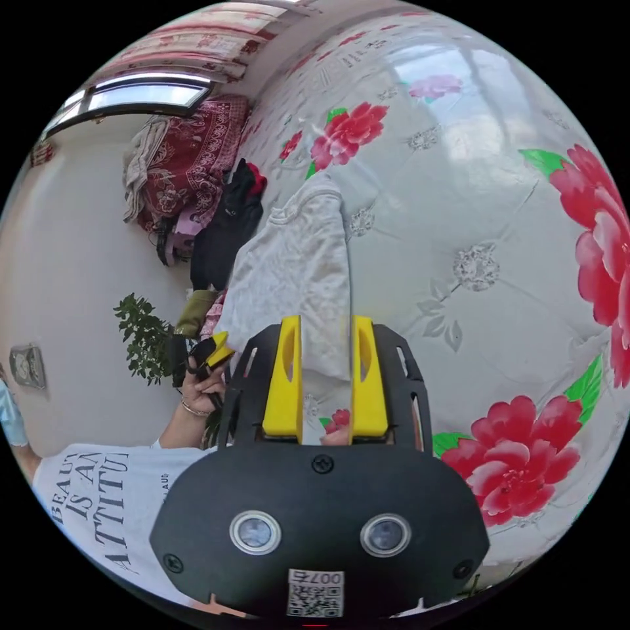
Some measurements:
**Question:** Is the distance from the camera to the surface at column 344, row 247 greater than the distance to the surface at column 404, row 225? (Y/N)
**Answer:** Y

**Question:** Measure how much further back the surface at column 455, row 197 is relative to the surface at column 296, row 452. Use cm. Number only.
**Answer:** 4.5

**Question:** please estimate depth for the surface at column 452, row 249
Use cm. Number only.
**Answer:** 10.0

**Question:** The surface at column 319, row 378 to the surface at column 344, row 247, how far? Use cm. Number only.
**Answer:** 14.1

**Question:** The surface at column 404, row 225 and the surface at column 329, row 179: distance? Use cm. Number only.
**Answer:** 13.0

